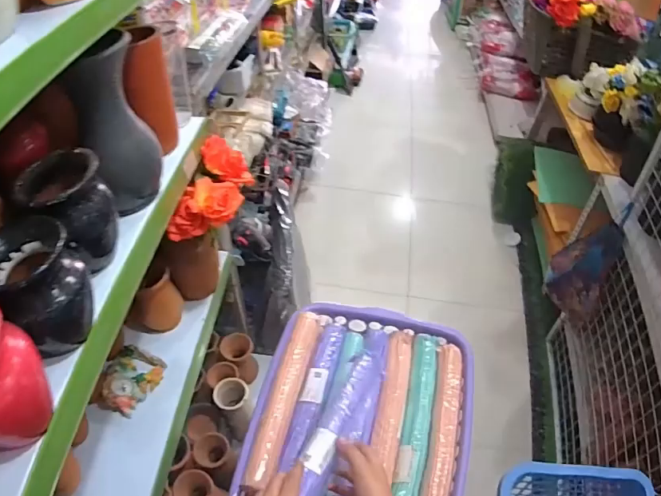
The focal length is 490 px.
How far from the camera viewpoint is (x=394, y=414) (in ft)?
2.374

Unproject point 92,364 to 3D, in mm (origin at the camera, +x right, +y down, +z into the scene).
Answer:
(-296, 144, 548)

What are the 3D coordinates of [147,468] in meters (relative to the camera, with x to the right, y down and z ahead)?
(-0.344, 0.422, 0.820)

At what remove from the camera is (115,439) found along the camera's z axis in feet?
2.806

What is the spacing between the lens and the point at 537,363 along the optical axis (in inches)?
67.62

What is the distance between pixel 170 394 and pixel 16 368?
0.562 meters

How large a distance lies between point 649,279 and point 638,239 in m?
0.141

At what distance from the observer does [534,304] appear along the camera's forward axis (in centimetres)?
193.4

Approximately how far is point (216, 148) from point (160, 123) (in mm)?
160

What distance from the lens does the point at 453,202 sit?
2288 millimetres

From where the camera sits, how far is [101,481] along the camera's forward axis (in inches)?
30.99

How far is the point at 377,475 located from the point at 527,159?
1.898 meters

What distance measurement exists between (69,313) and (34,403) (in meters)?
0.121

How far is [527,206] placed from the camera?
203.6cm

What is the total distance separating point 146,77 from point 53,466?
0.587m

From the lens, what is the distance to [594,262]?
1.341 m

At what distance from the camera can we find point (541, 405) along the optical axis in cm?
159.7

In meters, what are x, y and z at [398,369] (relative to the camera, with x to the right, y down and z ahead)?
(0.113, 0.195, 0.771)
